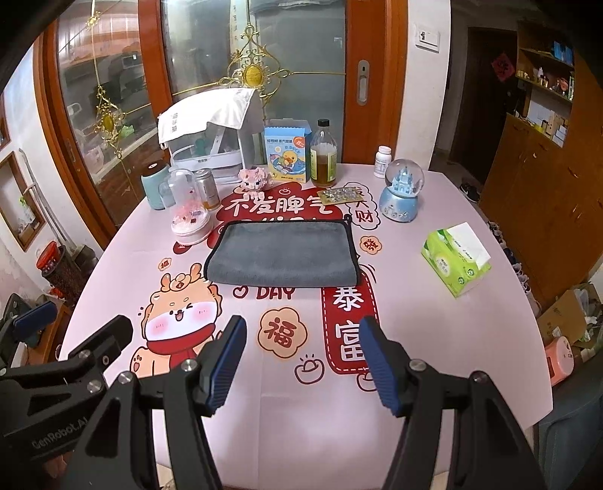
Camera-to-surface at x=285, y=132 range (metres)? Return JSON. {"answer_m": 0.565}
Please report the distance between the lens and the surface at x=286, y=213. Give it in metres. Return JSON. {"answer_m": 0.575}
closer one? the surface at x=172, y=342 / the surface at x=482, y=141
Return JSON. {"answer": "surface at x=172, y=342"}
Let me know the depth of the surface at x=402, y=288. Give it in metres. Return JSON. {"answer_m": 0.415}
Next: depth of the surface at x=329, y=140 minus depth of the surface at x=366, y=343. Give it in metres. Return JSON. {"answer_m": 0.444}
